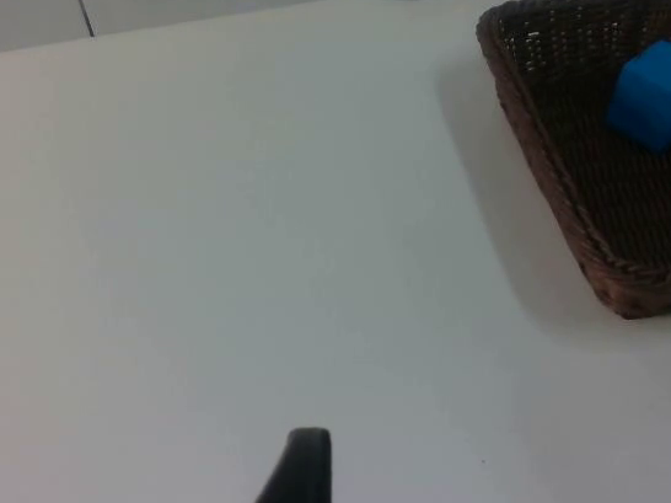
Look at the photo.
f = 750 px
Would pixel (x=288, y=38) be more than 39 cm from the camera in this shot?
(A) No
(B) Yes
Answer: B
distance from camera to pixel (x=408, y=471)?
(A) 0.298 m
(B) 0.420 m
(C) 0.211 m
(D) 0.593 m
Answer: B
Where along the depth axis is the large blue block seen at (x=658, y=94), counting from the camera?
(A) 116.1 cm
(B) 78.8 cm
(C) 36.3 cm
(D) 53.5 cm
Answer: D
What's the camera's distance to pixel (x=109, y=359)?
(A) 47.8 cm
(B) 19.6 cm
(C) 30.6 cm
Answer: A
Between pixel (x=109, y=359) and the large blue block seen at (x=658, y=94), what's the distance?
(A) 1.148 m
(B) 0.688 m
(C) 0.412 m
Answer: C
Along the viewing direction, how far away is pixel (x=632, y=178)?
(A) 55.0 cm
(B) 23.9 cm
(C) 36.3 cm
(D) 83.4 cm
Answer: A
